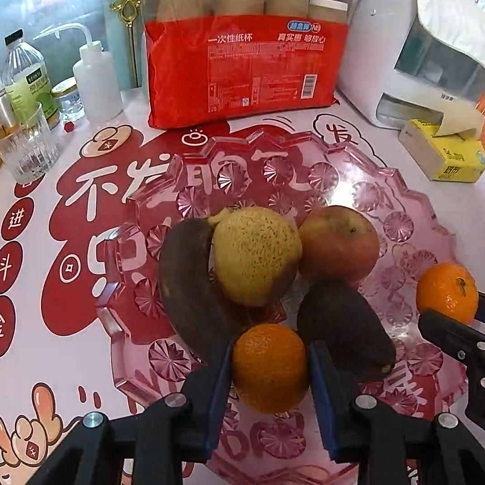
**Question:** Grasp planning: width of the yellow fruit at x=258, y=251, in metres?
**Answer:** 0.056 m

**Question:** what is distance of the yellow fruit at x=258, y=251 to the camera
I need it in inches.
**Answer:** 6.6 in

